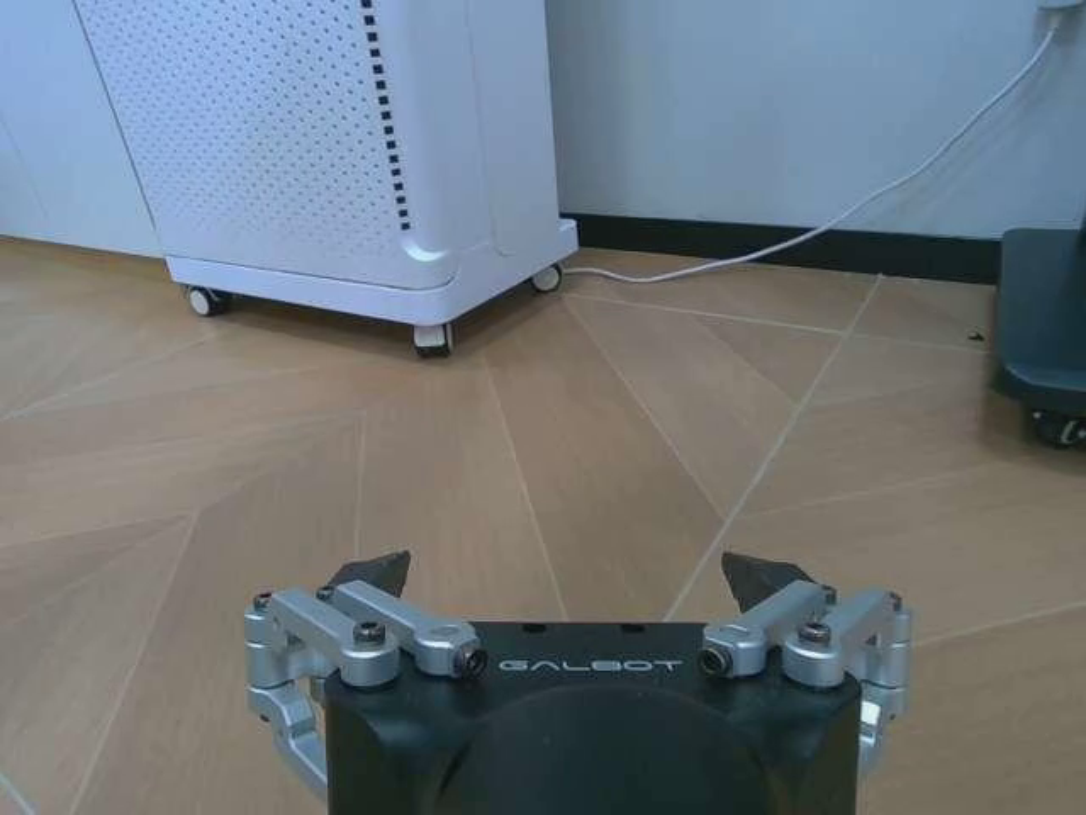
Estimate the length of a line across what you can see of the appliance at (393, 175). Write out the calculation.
True span ≈ 61.7 cm
Opposite edges: (134, 175), (554, 175)
Span in pixels = 554 - 134 = 420 px
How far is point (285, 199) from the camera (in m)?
0.801
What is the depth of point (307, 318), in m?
0.994
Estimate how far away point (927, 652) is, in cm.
38.5
